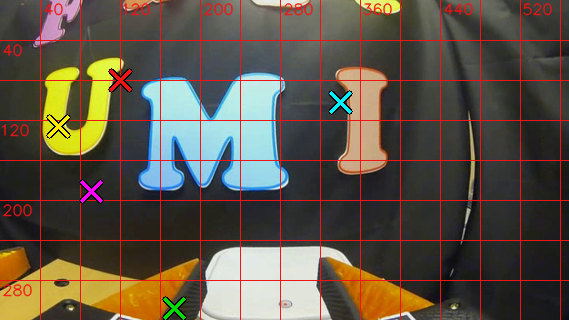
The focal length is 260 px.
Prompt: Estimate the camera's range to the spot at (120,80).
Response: 514 mm.

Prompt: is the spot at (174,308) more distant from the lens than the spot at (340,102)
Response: No.

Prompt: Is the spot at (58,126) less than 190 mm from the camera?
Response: No.

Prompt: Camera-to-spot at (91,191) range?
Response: 510 mm.

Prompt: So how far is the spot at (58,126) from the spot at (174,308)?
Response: 711 mm.

